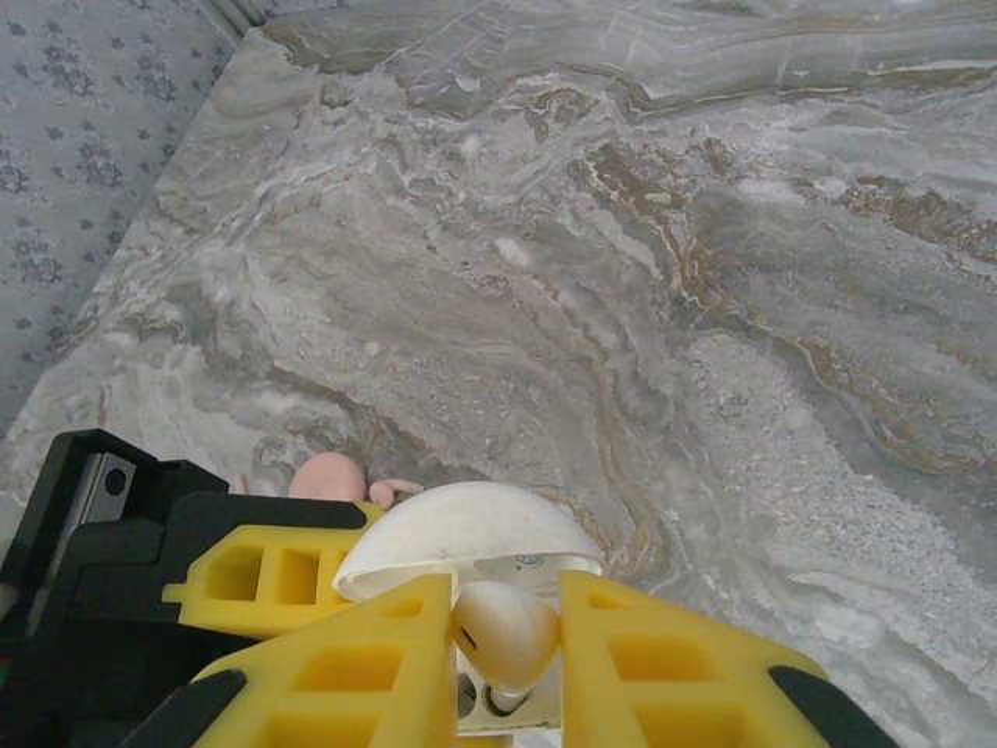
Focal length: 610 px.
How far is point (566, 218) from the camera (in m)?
0.394
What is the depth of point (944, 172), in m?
0.310
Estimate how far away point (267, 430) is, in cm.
42.1
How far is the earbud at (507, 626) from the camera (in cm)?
8.5
